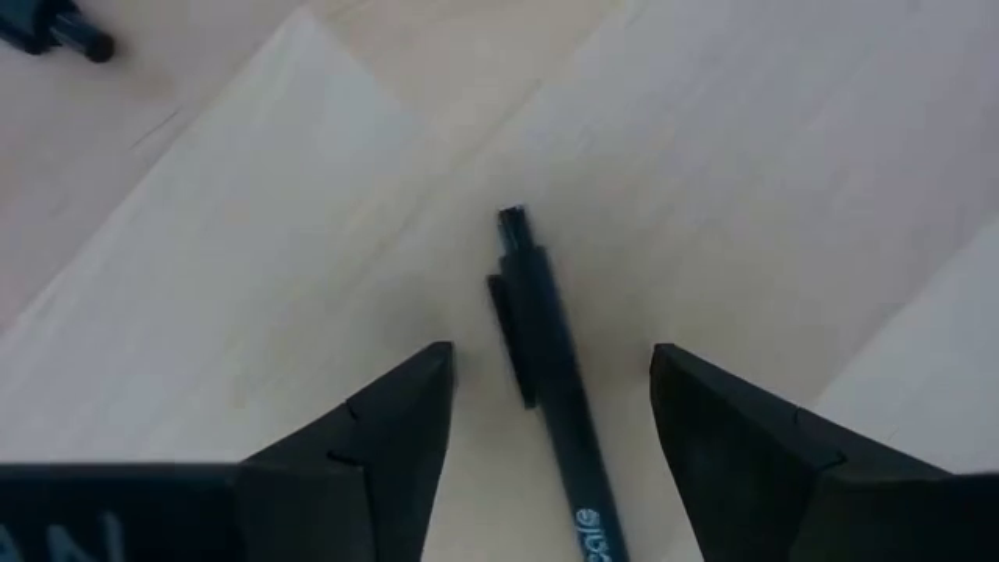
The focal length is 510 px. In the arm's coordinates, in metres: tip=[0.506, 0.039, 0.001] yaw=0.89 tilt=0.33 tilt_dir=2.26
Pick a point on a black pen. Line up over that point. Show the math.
Black pen: pixel (545, 389)
Going straight down, the gripper lands at: (551, 373)
Offset right in the image ≈ -0.002 m
Offset up in the image ≈ -0.003 m
Image right, in the arm's axes = (cos(yaw), sin(yaw)) = (cos(0.89), sin(0.89)) = (0.629, 0.777)
Image up, in the arm's axes = (-sin(yaw), cos(yaw)) = (-0.777, 0.629)
Move = offset right × image right + offset up × image up = -0.002 × (0.629, 0.777) + (-0.003) × (-0.777, 0.629) = (0.001, -0.003) m
Target = tip + move = (0.506, 0.039) + (0.001, -0.003) = (0.507, 0.036) m
Length of the move = √(0.001² + (-0.003)²) = 0.003 m
Lined up to begin with (within 0.02 m)? 0.003 < 0.02, so yes
